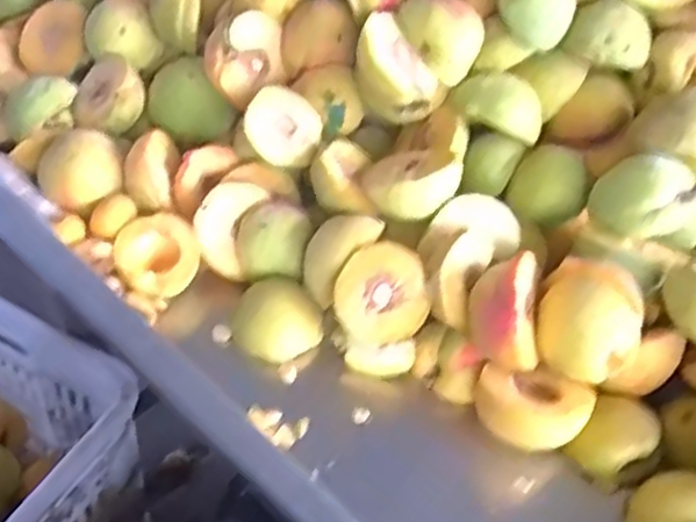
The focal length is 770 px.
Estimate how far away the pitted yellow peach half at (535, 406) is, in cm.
45.7
